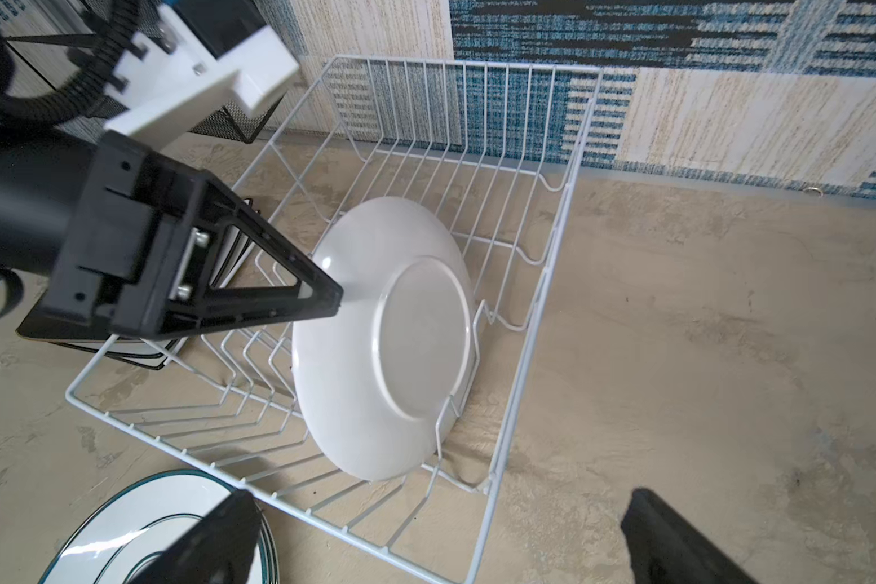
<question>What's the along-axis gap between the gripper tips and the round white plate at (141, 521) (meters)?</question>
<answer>0.155 m</answer>
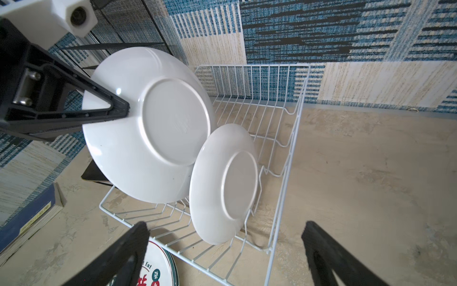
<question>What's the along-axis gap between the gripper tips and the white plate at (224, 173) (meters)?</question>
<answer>0.143 m</answer>
